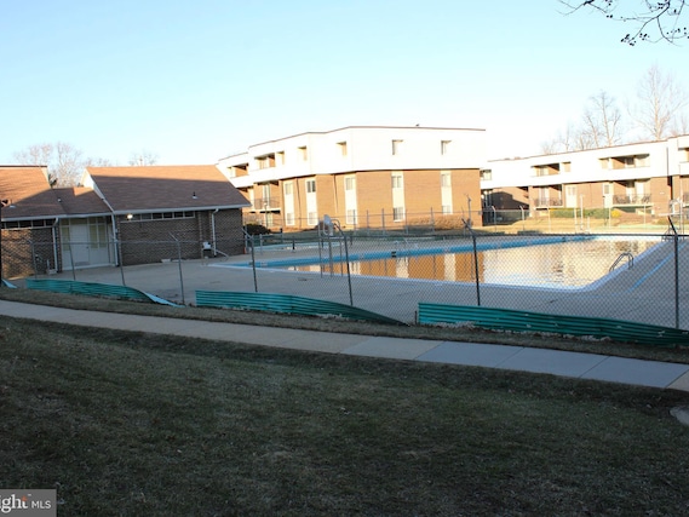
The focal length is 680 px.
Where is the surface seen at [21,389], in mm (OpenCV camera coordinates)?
(-2885, 1167, 6117)

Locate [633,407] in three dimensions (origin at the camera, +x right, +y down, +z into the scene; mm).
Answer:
(3102, 1596, 7198)

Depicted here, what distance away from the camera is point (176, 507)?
4369 millimetres

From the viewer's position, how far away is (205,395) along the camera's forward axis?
276 inches

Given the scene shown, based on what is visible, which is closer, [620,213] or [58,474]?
[58,474]

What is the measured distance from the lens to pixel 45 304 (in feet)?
54.6

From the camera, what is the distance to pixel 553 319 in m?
11.1

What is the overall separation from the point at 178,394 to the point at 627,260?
71.0ft

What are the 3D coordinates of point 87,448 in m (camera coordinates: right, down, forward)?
(-1.92, 1.42, 5.11)

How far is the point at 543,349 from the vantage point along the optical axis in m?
9.80

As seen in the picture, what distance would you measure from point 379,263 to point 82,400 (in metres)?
25.6

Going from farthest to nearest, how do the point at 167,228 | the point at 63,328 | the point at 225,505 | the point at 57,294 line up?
the point at 167,228, the point at 57,294, the point at 63,328, the point at 225,505

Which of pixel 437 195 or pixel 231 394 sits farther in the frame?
pixel 437 195

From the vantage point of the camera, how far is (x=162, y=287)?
2349 cm

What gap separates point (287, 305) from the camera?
592 inches

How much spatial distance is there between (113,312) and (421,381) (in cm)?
895

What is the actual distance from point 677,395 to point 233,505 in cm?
527

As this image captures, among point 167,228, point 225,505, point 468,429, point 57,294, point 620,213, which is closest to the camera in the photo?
point 225,505

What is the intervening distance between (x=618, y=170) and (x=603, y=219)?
1255 centimetres

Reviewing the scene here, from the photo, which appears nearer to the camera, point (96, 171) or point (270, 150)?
point (96, 171)

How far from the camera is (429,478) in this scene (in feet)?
16.6

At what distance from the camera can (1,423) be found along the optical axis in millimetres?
5299

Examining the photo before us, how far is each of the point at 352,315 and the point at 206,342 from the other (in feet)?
10.9
